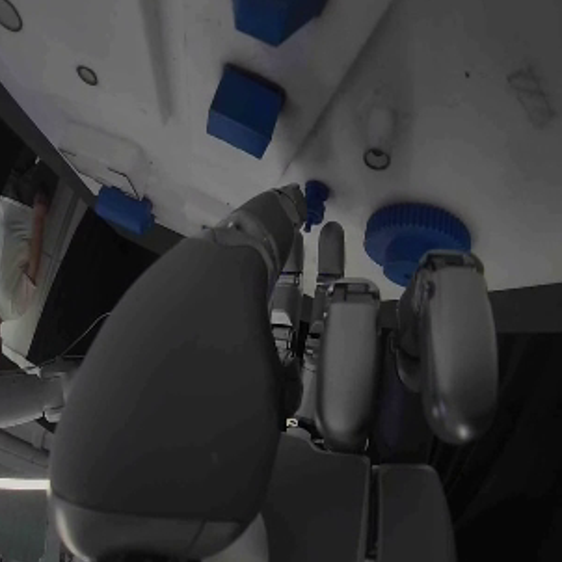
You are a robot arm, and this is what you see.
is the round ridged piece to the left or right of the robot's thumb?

right

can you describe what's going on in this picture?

a grey robot hand is reaching over a pale surface, with its thumb and a finger close to a small blue part. several other blue pieces are spread around, including blocky ones and a round one with a ridged edge. the area around the surface is pretty dark.

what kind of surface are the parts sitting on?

they're on a smooth, whitish surface with a few marks and round rings on it.

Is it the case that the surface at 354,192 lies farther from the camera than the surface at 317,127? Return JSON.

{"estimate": true}

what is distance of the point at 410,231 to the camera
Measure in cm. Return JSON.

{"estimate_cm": 12.1}

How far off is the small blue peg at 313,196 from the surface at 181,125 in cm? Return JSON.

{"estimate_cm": 8.0}

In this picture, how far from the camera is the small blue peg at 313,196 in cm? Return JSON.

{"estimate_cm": 13.6}

